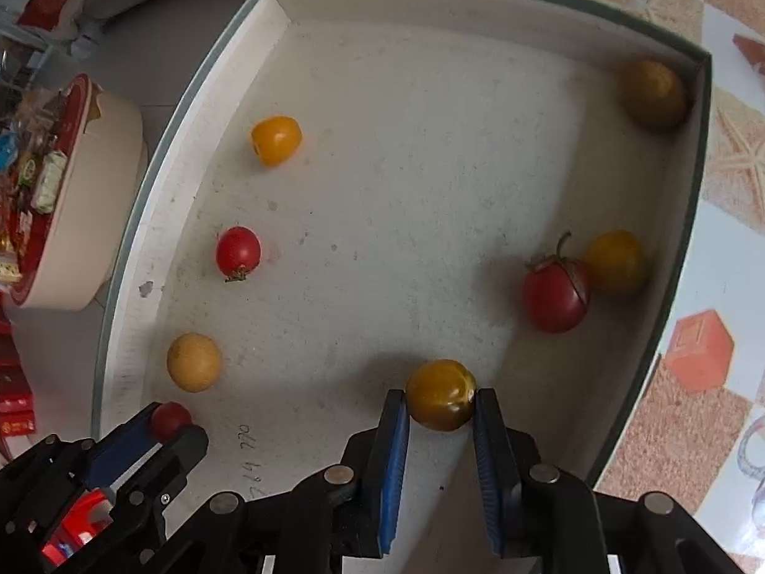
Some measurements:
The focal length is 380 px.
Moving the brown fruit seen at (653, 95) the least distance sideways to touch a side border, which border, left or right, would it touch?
right

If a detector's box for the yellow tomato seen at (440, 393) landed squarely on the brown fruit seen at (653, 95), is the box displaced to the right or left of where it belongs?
right

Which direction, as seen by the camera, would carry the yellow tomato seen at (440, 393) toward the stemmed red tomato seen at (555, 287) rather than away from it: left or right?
right

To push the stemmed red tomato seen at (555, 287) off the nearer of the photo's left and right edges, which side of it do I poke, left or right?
left

